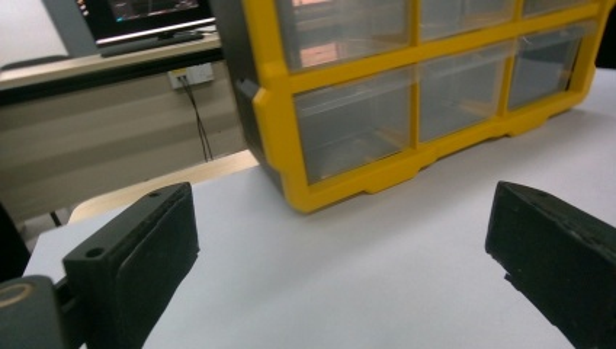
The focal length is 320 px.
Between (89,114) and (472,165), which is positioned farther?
(89,114)

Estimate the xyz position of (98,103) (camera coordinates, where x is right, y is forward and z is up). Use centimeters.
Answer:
(-70.4, 104.7, 23.7)

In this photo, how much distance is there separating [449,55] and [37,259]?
405 millimetres

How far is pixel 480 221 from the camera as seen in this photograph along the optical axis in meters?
0.24

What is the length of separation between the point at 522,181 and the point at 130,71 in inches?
39.02

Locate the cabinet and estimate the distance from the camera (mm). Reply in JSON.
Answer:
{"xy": [427, 87], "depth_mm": 291}

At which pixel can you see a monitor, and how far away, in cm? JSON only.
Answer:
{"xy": [146, 22], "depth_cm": 129.9}

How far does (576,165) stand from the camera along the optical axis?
0.945 feet

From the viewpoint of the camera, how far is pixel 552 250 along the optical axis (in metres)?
0.07

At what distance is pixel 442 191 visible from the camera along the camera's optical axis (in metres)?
0.28

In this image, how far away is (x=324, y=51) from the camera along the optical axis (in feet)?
0.76

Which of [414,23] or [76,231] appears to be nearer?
[414,23]

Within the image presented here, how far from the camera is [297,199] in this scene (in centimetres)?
26.1

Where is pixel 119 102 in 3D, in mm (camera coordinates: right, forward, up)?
(-647, 1076, 248)

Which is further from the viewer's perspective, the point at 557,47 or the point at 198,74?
the point at 198,74

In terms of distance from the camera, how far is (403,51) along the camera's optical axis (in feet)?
0.83

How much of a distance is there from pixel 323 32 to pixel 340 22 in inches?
0.62

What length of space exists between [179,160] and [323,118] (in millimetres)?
1123

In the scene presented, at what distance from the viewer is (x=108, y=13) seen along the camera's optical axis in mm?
1241
